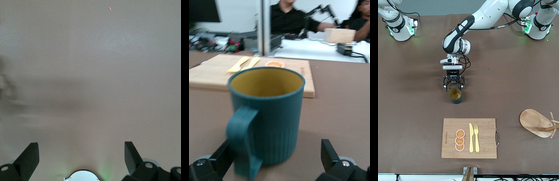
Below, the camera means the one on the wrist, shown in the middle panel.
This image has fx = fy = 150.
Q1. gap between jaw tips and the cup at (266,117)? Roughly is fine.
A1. About 5 cm

